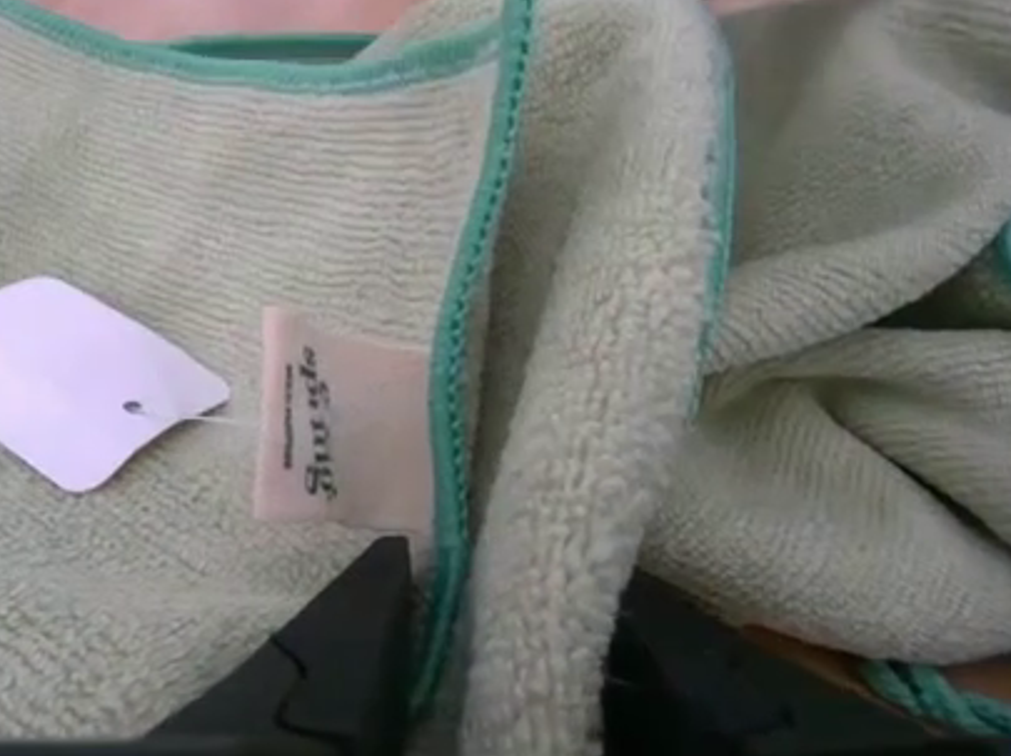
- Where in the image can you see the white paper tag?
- (56, 378)
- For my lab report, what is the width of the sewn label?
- Approx. 25mm.
